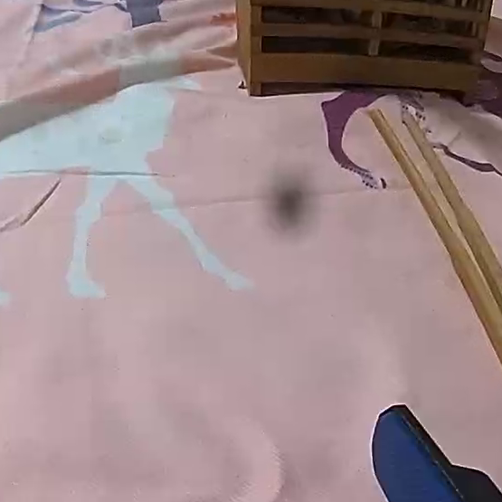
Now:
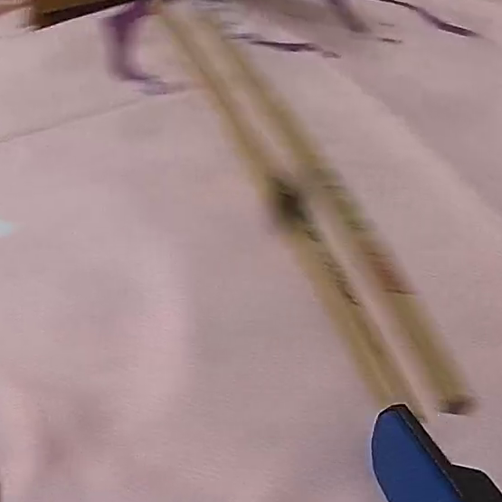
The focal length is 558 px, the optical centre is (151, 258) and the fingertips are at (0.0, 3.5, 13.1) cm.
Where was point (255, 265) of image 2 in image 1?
[457, 360]
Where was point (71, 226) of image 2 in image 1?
[305, 294]
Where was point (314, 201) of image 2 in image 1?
out of view
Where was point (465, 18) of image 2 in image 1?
out of view
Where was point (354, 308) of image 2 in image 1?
out of view
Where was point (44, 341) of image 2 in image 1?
[282, 390]
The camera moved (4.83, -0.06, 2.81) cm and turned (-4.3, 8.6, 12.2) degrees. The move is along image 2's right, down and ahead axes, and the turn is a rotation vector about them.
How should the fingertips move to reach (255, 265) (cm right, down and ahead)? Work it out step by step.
In image 1: (457, 360)
Lens distortion: too large to triangulate
Estimated depth ≈ 14.8 cm
Right of the camera = (x - centre x) × depth / focal length = (255 - 151) × 14.8 / 558 = 2.8 cm
Down from the camera = (y - centre y) × depth / focal length = (265 - 258) × 14.8 / 558 = 0.2 cm
From the fingertips = (right, down, depth) - fingertips = (2.8, 0.2, 14.8) - (0.0, 3.5, 13.1) = (2.8, -3.3, 1.7) cm
Would the fingertips close on that exact spot? no
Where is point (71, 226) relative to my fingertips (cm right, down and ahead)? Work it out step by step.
In image 1: (305, 294)
Lens distortion: small
Corrected for the turn = (305, 294) rotated by (4.3, -8.6, -12.2) degrees = (218, 228)
Parallax in x = 218 - 71 = 147 px
Pixels from centre = 218 - 151 = 67 px
Depth = (focal length × move right - pixels from centre × move ahead) / parallax = (558 × 4.83 - 67 × 2.81) / 147 = (2695.14 - 188.27) / 147 = 2506.87 / 147 = 17.1 cm
Right of the camera = (x - centre x) × depth / focal length = (71 - 151) × 17.1 / 558 = -2.5 cm
Down from the camera = (y - centre y) × depth / focal length = (226 - 258) × 17.1 / 558 = -1.0 cm
From the fingertips = (right, down, depth) - fingertips = (-2.5, -1.0, 17.1) - (0.0, 3.5, 13.1) = (-2.5, -4.5, 4.0) cm
Would the fingertips close on that exact spot? no
